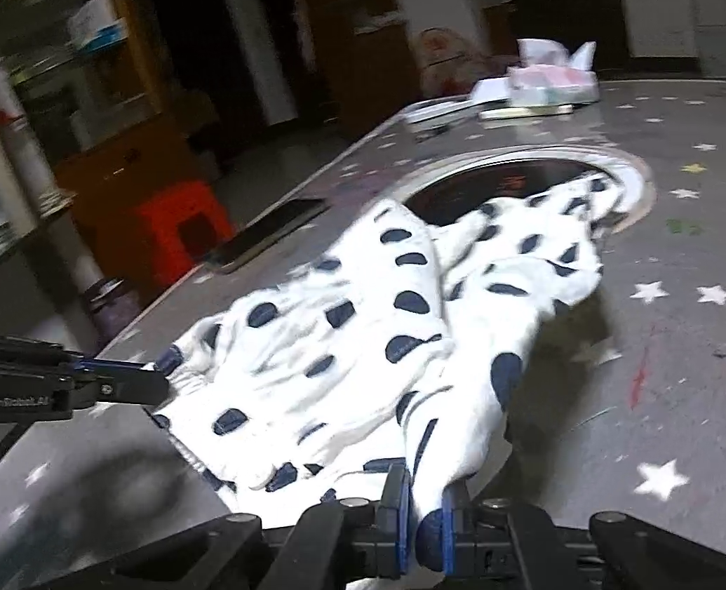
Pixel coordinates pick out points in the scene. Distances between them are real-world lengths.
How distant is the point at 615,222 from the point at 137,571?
44.1 centimetres

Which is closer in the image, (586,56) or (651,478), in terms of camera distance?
(651,478)

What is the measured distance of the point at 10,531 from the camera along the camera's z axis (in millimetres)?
307

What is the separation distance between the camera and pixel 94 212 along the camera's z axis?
199.1 centimetres

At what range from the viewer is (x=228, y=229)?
2155 millimetres

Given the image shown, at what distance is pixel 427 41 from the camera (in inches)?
158.15

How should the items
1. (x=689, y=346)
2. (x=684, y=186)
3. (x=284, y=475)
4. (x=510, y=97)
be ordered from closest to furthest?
1. (x=284, y=475)
2. (x=689, y=346)
3. (x=684, y=186)
4. (x=510, y=97)

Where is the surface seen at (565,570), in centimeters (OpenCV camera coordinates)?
(2.9, 4.0, 6.4)

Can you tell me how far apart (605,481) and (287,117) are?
17.201ft

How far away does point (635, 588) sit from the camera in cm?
5.7

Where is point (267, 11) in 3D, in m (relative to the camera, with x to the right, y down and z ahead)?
(-0.985, -2.775, 4.514)

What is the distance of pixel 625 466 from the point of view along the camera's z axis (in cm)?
21.1

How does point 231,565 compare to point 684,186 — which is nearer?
point 231,565

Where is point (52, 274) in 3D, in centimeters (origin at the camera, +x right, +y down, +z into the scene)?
(-115.6, -10.5, 169.7)

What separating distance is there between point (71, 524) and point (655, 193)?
565 millimetres

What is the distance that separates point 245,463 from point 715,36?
486.9 centimetres

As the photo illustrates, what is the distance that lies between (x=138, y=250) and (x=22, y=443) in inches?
73.78

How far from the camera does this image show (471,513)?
3.90 inches

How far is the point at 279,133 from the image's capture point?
200.57 inches

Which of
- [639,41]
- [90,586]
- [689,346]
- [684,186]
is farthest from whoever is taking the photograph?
[639,41]

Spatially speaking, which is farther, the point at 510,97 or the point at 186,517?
the point at 510,97

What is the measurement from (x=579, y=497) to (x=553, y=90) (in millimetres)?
684

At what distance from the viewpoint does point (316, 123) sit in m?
4.756
